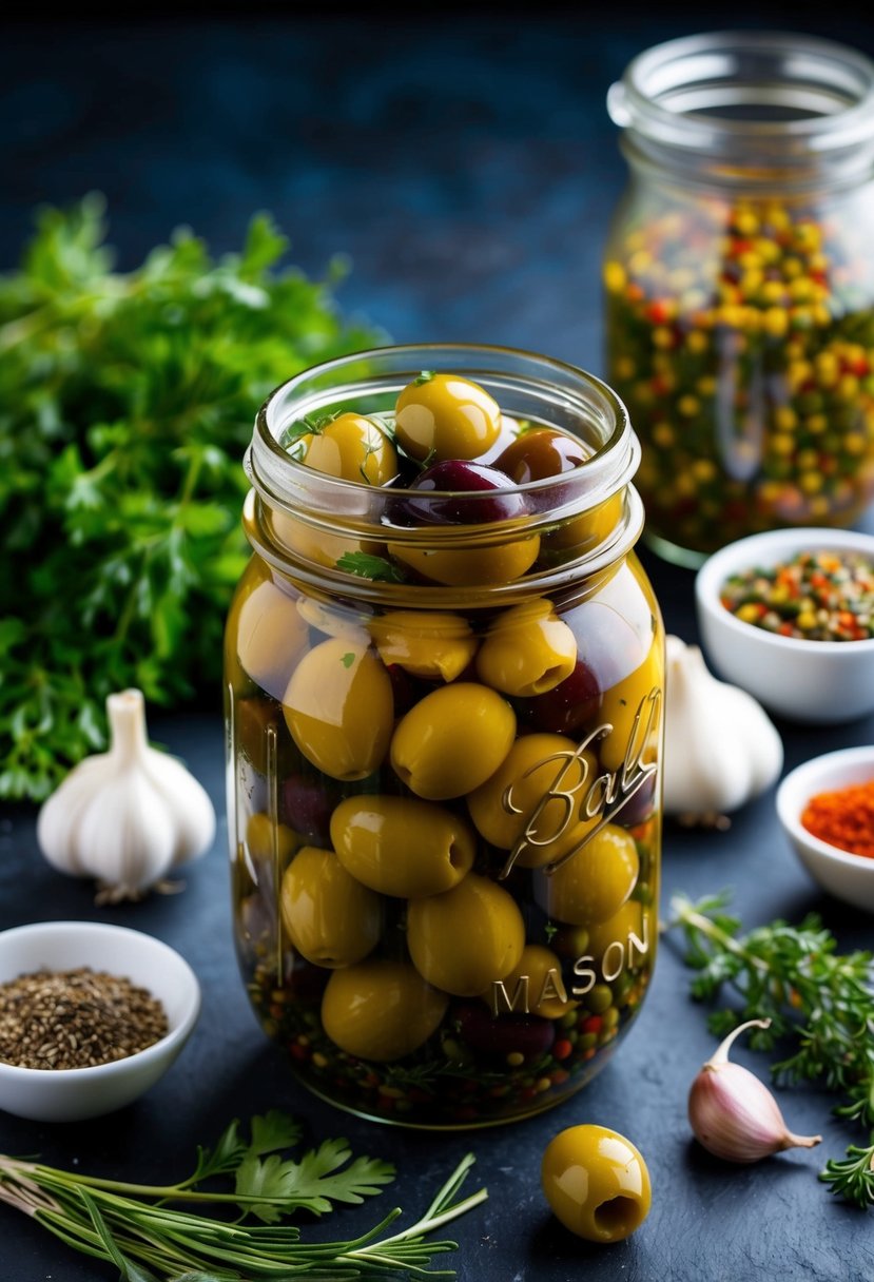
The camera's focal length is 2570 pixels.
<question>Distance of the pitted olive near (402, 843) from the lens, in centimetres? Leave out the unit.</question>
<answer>46.9</answer>
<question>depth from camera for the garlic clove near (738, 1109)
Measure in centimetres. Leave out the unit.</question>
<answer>50.2</answer>
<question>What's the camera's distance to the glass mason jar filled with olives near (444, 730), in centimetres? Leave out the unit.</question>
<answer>46.2</answer>
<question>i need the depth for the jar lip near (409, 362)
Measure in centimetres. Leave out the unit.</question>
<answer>52.4</answer>
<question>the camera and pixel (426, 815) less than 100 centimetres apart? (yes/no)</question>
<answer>Yes</answer>
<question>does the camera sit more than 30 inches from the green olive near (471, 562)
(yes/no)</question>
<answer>No</answer>
